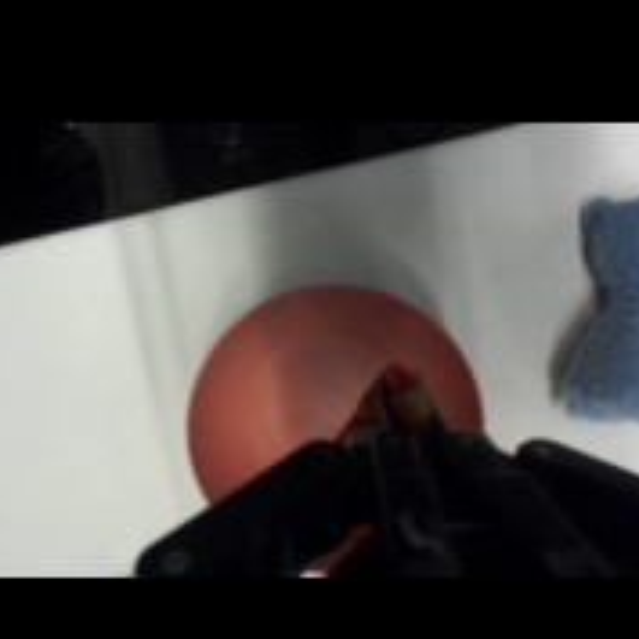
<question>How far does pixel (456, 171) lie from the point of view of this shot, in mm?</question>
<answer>Roughly 303 millimetres from the viewpoint.</answer>
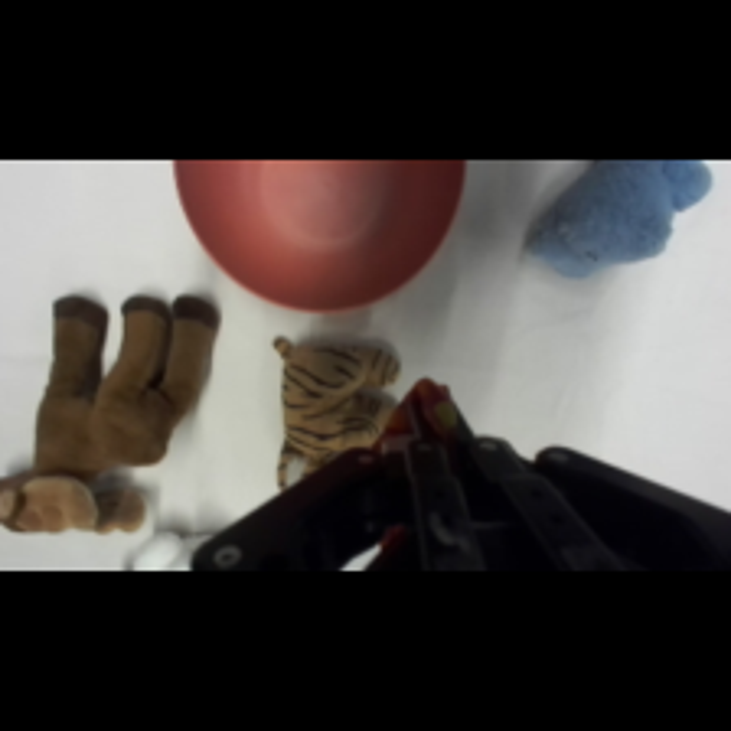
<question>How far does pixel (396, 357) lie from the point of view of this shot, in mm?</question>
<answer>Roughly 328 millimetres from the viewpoint.</answer>
